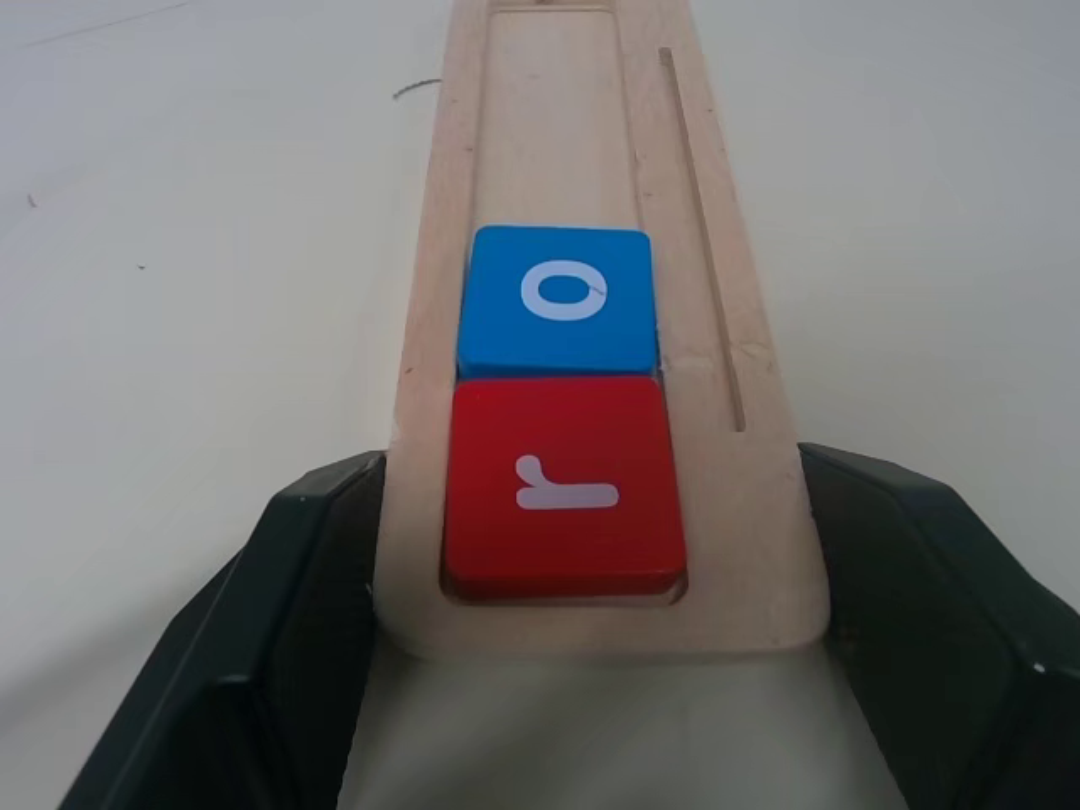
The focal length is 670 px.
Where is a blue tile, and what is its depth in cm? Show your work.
Position in the image: (561, 304)
Opposite edges: (464, 302), (653, 302)
Apparent size = 653 - 464 = 189 px
Physical size ≈ 3.0 cm
Depth = focal length × physical size / apparent size = 670 × 3.0 / 189 = 10.6 cm
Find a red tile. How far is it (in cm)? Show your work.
Position in the image: (598, 532)
Opposite edges: (447, 491), (676, 483)
Apparent size = √((676 - 447)² + (491 - 483)²) = 229 px
Physical size ≈ 3.0 cm
Depth = focal length × physical size / apparent size = 670 × 3.0 / 229 = 8.8 cm
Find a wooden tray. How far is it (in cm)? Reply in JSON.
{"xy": [576, 118], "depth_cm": 14.4}
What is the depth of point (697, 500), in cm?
9.3
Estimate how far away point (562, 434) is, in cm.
9.2
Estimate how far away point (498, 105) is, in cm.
14.6
